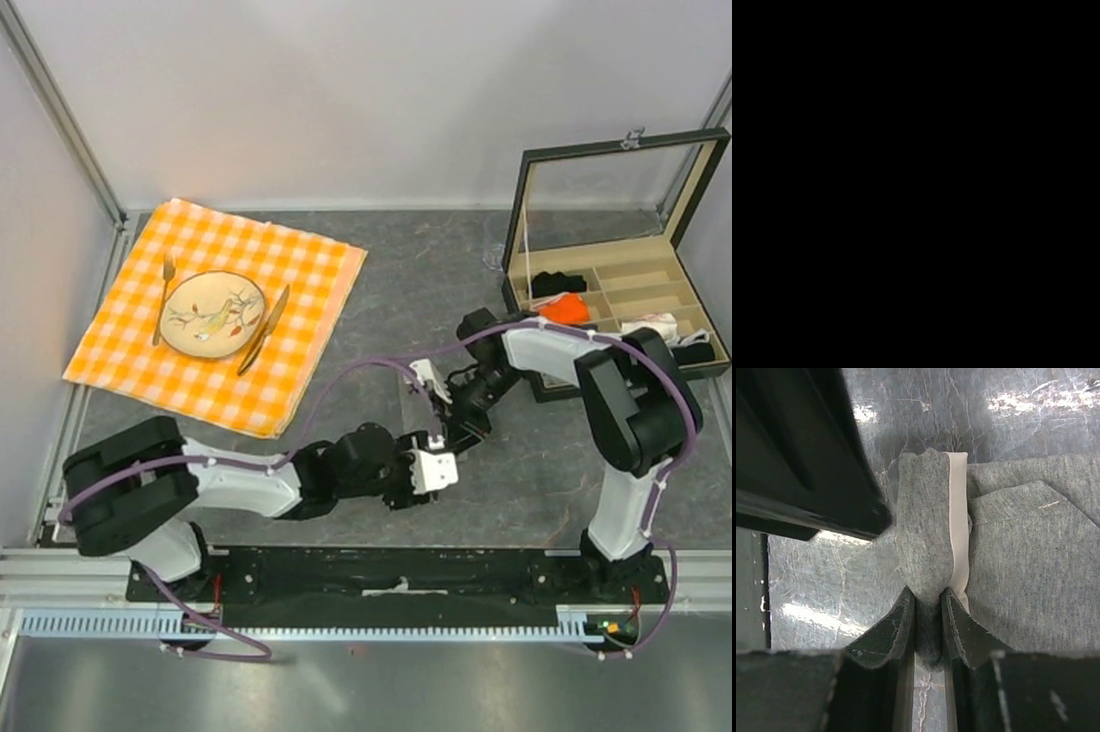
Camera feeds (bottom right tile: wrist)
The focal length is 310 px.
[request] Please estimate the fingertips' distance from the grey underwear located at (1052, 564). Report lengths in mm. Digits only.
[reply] 59
